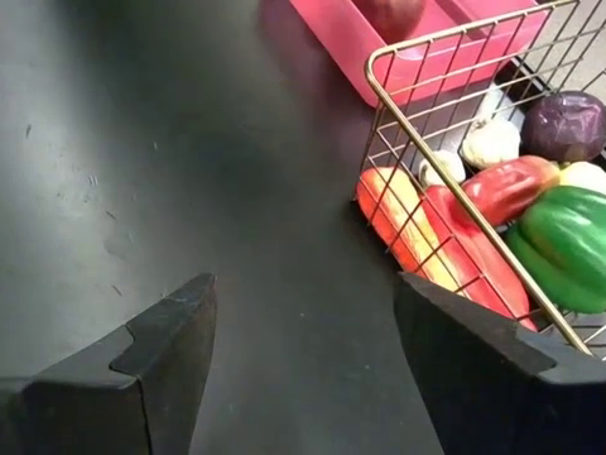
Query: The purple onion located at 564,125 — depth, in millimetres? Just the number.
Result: 356
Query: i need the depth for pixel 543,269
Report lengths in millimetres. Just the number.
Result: 294
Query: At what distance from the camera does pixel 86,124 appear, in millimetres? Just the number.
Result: 321
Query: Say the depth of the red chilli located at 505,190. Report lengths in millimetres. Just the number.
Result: 309
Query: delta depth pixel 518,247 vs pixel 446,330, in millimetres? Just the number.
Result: 222
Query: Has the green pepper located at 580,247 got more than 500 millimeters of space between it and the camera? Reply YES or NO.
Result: NO
